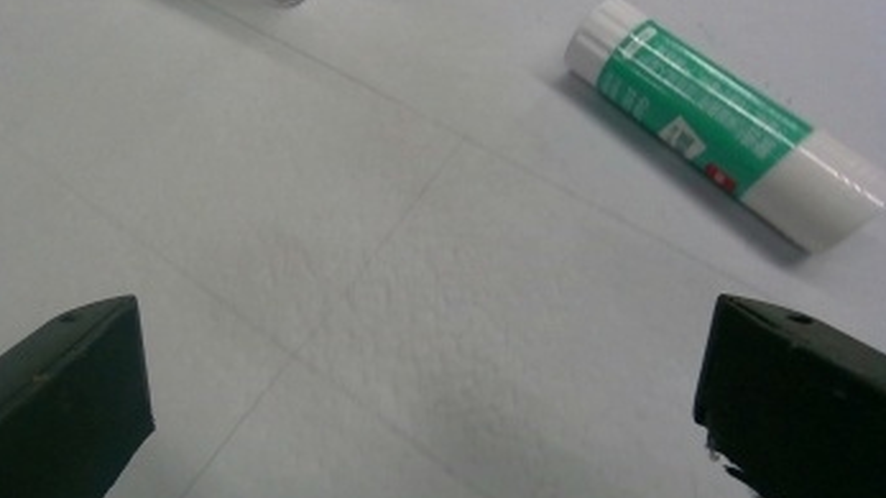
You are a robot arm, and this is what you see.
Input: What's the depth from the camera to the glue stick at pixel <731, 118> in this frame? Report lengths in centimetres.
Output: Approximately 15.7 cm
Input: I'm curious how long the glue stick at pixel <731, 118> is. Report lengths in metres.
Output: Approximately 0.097 m
